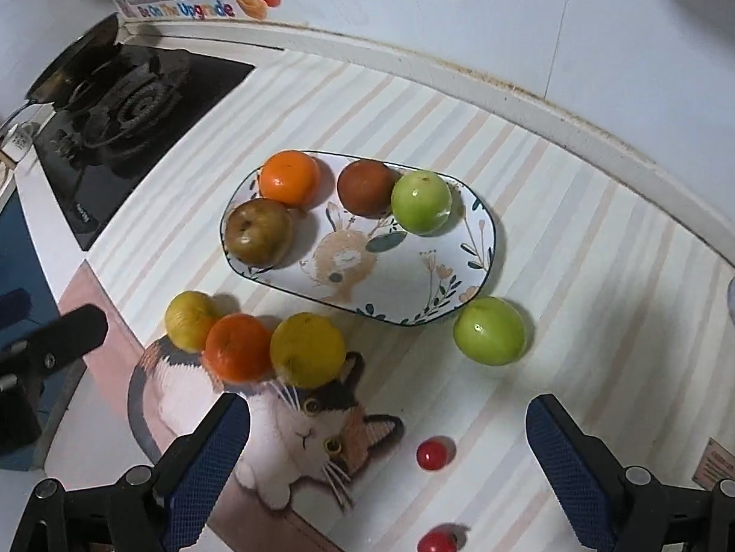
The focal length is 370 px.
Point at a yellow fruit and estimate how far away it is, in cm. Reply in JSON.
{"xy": [306, 349], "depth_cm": 27.4}
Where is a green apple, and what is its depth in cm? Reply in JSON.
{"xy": [420, 196], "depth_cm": 30.1}
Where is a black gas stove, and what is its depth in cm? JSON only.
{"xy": [136, 104], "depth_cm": 49.9}
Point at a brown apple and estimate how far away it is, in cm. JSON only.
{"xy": [260, 229], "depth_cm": 30.8}
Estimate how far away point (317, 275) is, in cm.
34.6
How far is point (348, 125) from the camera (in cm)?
42.2
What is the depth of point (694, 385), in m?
0.269
